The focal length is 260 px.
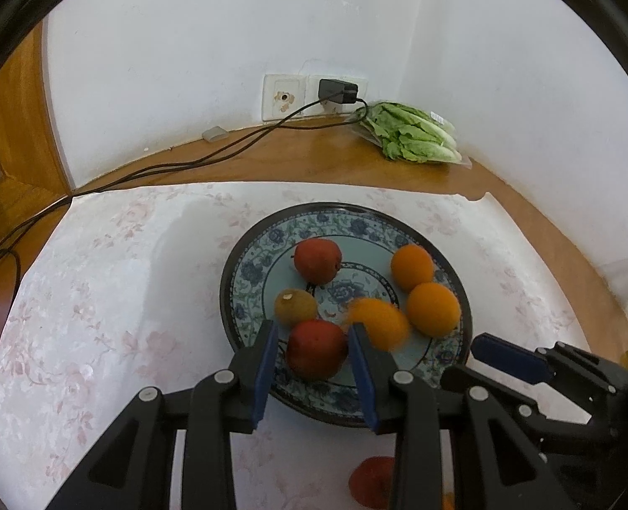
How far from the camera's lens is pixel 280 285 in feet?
0.563

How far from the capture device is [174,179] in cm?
26.6

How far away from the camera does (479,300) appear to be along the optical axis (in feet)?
0.638

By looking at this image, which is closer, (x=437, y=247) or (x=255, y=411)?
(x=255, y=411)

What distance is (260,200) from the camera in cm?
25.0

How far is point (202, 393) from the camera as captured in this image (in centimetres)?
6.5

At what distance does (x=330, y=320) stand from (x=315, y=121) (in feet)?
1.383

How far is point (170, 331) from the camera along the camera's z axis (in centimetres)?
13.8

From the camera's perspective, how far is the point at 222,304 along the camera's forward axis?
13.7 cm

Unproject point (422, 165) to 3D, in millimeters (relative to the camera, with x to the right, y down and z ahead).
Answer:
(185, -154, 392)

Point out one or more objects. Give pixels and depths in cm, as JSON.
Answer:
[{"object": "charger", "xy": [338, 90], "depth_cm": 39.1}, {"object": "brownish kiwi", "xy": [296, 307], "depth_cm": 14.1}, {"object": "blue patterned plate", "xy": [229, 286], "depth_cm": 15.0}]

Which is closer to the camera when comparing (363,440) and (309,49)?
(363,440)

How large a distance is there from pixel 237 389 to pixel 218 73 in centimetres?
40.4

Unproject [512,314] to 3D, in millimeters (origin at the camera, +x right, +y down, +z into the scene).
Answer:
(191, 55, 187)

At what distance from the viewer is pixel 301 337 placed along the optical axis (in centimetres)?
12.0

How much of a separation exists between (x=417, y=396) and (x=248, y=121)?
44.4 cm

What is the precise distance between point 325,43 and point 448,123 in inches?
11.50

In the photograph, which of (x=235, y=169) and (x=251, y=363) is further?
(x=235, y=169)
